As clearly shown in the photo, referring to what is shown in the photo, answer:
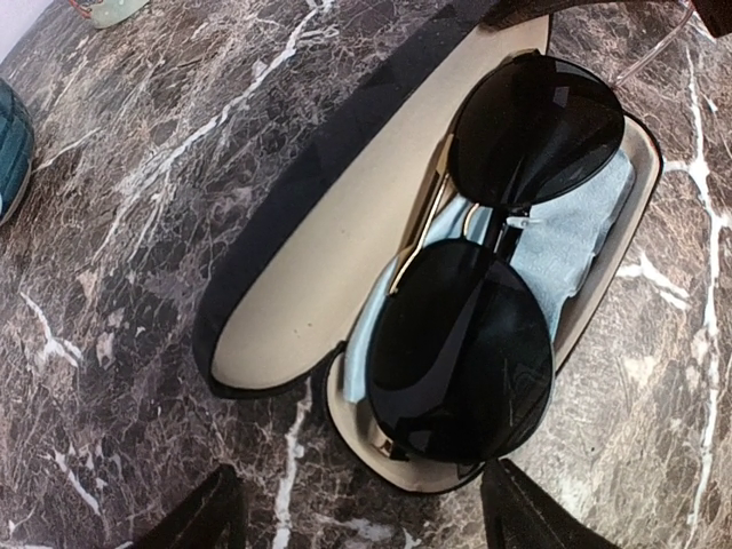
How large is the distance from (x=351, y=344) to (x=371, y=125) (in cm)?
6.7

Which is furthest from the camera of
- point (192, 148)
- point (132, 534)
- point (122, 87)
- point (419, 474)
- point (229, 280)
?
point (122, 87)

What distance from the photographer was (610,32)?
0.16 meters

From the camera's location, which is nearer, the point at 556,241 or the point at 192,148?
the point at 556,241

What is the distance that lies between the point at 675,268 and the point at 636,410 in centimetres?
6.1

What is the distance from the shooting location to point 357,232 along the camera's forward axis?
0.334 feet

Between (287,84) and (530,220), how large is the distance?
0.425ft

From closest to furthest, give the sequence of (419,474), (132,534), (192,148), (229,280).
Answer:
1. (229,280)
2. (419,474)
3. (132,534)
4. (192,148)

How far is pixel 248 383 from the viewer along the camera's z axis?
0.312ft

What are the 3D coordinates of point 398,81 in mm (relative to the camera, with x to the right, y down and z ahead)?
(9, -41, 75)

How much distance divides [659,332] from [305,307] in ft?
0.44

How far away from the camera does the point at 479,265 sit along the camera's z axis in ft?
0.36

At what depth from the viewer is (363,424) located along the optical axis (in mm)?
113

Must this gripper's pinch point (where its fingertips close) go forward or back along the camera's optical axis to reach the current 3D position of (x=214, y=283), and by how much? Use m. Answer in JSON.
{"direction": "back", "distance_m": 0.021}

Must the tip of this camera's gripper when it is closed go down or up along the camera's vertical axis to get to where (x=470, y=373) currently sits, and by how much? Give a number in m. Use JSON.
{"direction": "up", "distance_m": 0.027}

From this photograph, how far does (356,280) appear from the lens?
4.51 inches

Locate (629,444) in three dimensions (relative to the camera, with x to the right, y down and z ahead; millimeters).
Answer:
(102, 63, 113)

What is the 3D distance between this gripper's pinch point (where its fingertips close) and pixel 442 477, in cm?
2.4

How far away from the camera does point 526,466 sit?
118 mm

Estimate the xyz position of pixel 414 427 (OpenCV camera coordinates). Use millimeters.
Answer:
(16, 42, 104)

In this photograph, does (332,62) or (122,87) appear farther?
(122,87)

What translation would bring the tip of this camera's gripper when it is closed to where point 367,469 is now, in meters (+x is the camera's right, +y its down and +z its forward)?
(0.001, 0.006, 0.019)

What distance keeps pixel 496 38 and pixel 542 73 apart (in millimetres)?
26

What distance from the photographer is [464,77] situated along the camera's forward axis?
4.14 inches

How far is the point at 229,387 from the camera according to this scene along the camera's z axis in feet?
0.28

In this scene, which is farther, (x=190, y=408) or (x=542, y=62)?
(x=190, y=408)

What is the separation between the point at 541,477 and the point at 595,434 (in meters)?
0.03
